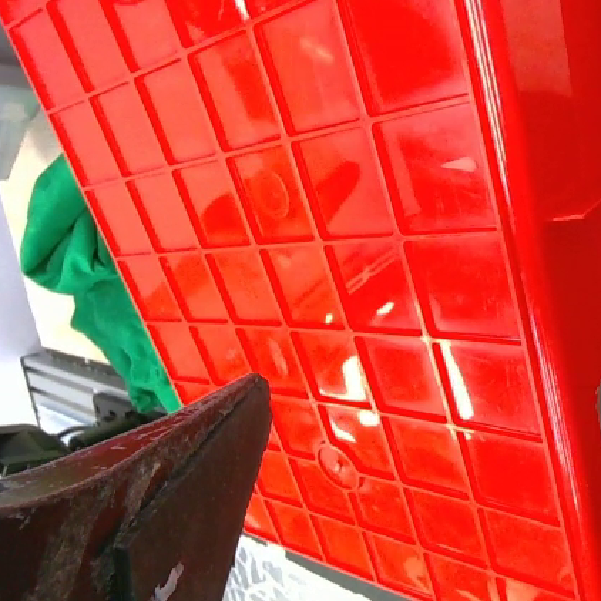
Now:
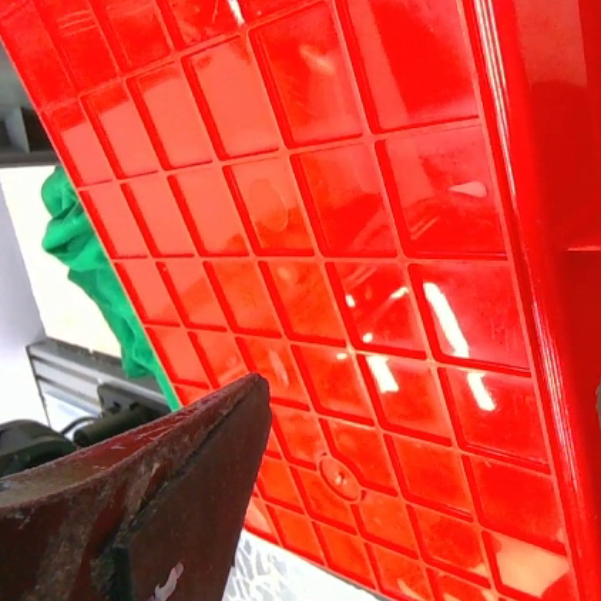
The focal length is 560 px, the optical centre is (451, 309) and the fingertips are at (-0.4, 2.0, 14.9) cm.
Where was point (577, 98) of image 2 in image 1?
[560, 83]
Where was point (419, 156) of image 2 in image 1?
[413, 136]
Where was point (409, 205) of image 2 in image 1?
[404, 185]
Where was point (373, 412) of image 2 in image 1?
[371, 395]
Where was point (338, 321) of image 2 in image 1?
[336, 304]
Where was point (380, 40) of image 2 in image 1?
[376, 28]
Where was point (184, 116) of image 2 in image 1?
[189, 111]
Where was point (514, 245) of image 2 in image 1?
[503, 217]
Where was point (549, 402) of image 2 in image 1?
[539, 370]
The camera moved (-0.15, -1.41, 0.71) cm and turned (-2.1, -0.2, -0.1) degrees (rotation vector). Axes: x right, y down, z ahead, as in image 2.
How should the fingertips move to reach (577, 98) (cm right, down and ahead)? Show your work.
Same point in image 1: (560, 83)
Lens distortion: small
With the camera's turn undone = (560, 83) rotated by (2.1, 0.2, 0.1) degrees = (564, 59)
Parallax in y = 59 - 98 = -39 px
Pixels from centre = 59 - 309 = -250 px
Depth = (focal length · move down - pixels from centre · move ahead) / parallax = (560 · (-1.41) - (-250) · 0.71) / (-39) = (-789.6 - (-177.5)) / (-39) = -612.1 / (-39) = 15.7 cm
Right of the camera = (x - centre x) · depth / focal length = (577 - 451) · 15.7 / 560 = 3.5 cm
Down from the camera = (y - centre y) · depth / focal length = (98 - 309) · 15.7 / 560 = -5.9 cm
Offset = (right, down, depth) - fingertips = (3.5, -5.9, 15.7) - (-0.4, 2.0, 14.9) = (3.9, -7.9, 0.8) cm
If I closed now, would that point be between the fingertips? no
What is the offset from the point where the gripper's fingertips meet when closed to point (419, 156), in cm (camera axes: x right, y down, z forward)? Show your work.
Same point in image 1: (413, 136)
Lens distortion: small
With the camera's turn undone = (413, 136) rotated by (2.1, 0.2, 0.1) degrees = (415, 113)
Parallax in y = 113 - 156 = -43 px
Pixels from centre = 113 - 309 = -196 px
Depth = (focal length · move down - pixels from centre · move ahead) / parallax = (560 · (-1.41) - (-196) · 0.71) / (-43) = (-789.6 - (-139.16)) / (-43) = -650.44 / (-43) = 15.1 cm
Right of the camera = (x - centre x) · depth / focal length = (419 - 451) · 15.1 / 560 = -0.9 cm
Down from the camera = (y - centre y) · depth / focal length = (156 - 309) · 15.1 / 560 = -4.1 cm
Offset = (right, down, depth) - fingertips = (-0.9, -4.1, 15.1) - (-0.4, 2.0, 14.9) = (-0.5, -6.1, 0.2) cm
If I closed now, would that point be between the fingertips? no
